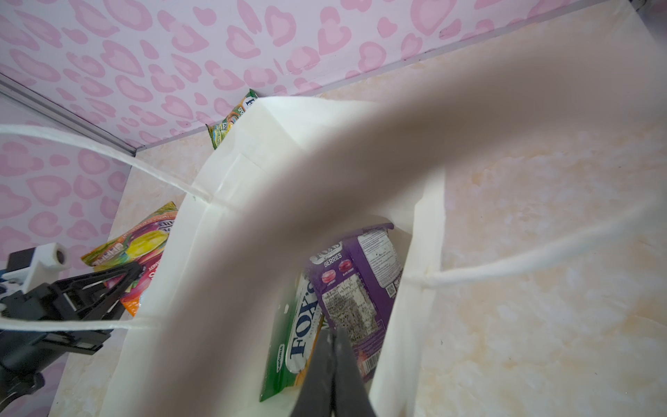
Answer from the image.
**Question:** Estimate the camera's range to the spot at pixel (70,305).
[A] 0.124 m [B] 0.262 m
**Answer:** [B] 0.262 m

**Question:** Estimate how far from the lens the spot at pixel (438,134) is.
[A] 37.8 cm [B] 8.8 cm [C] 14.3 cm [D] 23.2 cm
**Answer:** [A] 37.8 cm

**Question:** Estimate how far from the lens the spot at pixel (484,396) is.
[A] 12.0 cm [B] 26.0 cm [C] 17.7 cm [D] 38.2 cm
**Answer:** [B] 26.0 cm

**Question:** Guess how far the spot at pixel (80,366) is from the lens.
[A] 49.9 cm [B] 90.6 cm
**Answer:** [A] 49.9 cm

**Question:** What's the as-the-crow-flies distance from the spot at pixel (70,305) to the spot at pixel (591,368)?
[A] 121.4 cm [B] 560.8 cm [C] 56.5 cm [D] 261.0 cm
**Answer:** [C] 56.5 cm

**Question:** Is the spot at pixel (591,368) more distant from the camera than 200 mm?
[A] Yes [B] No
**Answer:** [A] Yes

